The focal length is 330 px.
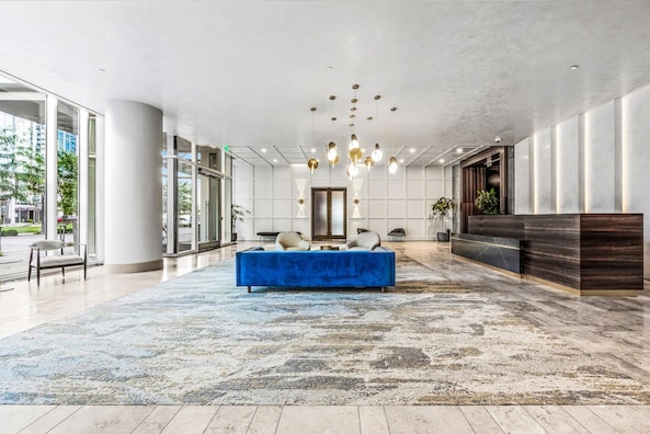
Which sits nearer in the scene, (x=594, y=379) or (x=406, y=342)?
(x=594, y=379)

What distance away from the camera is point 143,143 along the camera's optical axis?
7.04 metres

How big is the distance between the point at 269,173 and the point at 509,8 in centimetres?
1267

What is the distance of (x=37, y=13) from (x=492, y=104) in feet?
24.1

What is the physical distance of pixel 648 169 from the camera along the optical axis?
5.89 meters

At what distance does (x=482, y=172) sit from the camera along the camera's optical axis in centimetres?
1341

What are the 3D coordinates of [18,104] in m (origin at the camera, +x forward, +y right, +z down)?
(6.49, -5.83, -2.13)

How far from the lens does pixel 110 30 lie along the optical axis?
4.23 meters

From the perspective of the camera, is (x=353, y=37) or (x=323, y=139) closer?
(x=353, y=37)

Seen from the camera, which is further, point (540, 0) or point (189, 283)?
point (189, 283)

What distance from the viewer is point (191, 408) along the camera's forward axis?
2.07m

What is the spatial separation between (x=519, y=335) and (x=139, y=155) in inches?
289

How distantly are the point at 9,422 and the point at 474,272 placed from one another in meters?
7.12

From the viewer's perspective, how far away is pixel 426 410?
78.4 inches

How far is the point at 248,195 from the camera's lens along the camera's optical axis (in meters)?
15.5

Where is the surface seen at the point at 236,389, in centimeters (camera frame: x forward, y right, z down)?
(226, -60, 118)

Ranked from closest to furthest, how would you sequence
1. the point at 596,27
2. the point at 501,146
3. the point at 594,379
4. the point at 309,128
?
the point at 594,379, the point at 596,27, the point at 309,128, the point at 501,146

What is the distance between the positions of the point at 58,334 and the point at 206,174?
9228 millimetres

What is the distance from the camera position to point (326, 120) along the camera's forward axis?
26.1 feet

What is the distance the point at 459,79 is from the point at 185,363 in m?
5.67

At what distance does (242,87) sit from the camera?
608 cm

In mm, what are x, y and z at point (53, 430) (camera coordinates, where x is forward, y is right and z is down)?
(1886, -1518, 1192)

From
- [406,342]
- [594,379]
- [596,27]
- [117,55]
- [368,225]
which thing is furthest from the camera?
[368,225]
